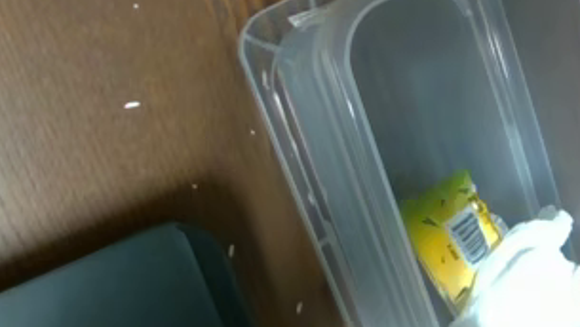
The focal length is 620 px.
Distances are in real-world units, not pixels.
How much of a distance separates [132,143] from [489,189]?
0.200m

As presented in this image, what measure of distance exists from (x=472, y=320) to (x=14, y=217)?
0.749ft

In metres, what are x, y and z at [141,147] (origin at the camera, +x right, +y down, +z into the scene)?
(-0.071, -0.008, 0.290)

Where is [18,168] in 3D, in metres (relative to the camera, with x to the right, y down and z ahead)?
(-0.124, 0.002, 0.272)

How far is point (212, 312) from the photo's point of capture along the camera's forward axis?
12.24 inches

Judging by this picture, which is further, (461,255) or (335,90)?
(461,255)

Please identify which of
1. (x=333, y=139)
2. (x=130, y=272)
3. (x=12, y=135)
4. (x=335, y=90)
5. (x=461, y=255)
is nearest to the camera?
(x=335, y=90)

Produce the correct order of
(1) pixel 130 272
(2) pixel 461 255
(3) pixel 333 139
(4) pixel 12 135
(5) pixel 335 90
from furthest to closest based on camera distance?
(2) pixel 461 255 > (1) pixel 130 272 > (4) pixel 12 135 > (3) pixel 333 139 > (5) pixel 335 90

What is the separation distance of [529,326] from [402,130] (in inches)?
4.69

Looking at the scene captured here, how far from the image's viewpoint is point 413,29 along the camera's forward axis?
329 millimetres

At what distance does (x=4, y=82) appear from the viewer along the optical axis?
0.871 ft

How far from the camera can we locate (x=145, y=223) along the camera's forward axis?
0.970ft

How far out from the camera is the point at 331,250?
32.9 cm

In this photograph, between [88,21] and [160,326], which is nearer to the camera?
[88,21]

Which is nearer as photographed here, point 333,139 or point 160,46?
point 333,139

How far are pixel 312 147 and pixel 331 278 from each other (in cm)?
7.4

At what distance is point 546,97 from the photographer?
1.159ft

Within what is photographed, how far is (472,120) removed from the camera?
0.348 meters

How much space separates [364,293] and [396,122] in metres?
0.091

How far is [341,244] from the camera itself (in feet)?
1.068

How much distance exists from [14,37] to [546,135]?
0.285 meters

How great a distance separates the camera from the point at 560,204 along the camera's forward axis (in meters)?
0.368

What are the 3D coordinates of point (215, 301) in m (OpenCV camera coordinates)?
(-0.038, 0.070, 0.311)
